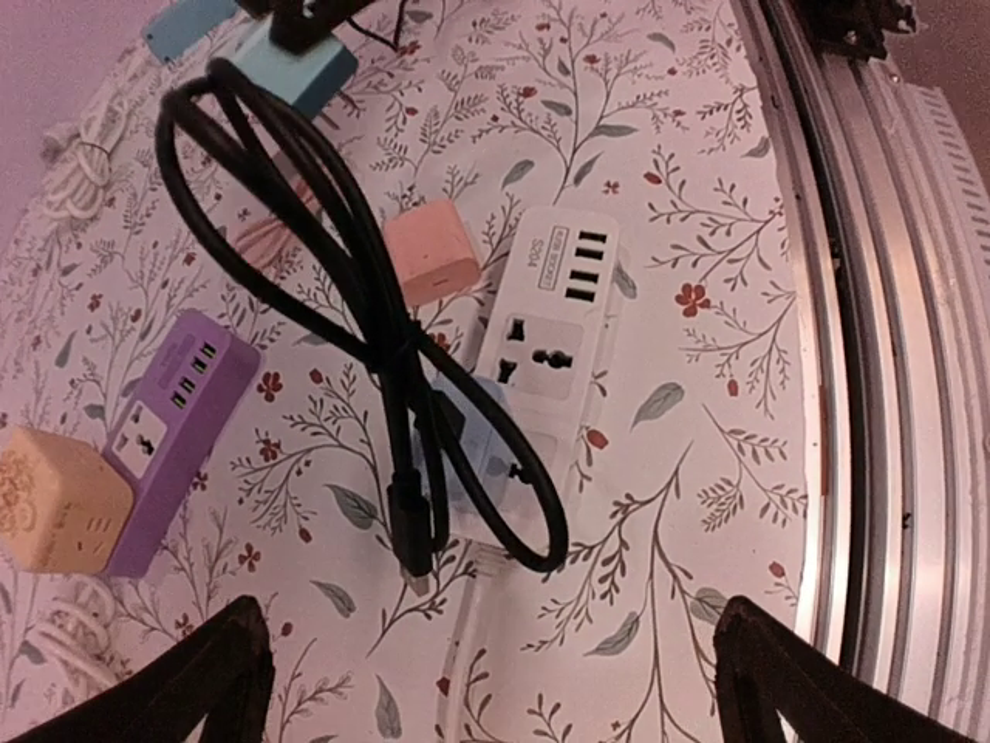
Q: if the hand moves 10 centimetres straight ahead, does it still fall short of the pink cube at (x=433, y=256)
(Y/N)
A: Y
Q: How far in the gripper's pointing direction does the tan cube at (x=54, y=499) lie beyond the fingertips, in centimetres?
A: 7.0 centimetres
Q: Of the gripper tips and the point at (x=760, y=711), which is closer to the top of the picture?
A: the gripper tips
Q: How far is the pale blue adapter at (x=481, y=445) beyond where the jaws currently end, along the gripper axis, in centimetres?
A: 11.5 centimetres
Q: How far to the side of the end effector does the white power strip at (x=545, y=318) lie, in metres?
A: right: 0.023 metres
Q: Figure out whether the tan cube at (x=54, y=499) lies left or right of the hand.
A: left
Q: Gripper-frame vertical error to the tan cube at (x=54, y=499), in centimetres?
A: down: 4.1 centimetres
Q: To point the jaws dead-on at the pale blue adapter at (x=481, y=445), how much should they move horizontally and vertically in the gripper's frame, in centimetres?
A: left: 0.4 centimetres; down: 3.1 centimetres
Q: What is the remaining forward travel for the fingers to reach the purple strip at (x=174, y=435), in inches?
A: 5.5 inches
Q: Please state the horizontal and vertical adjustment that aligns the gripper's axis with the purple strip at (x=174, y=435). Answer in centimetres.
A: left: 16.5 centimetres; down: 4.7 centimetres
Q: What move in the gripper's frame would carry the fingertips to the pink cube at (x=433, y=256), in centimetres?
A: left: 2.8 centimetres; up: 2.9 centimetres; forward: 18.9 centimetres
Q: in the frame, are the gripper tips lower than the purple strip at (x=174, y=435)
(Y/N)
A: Y
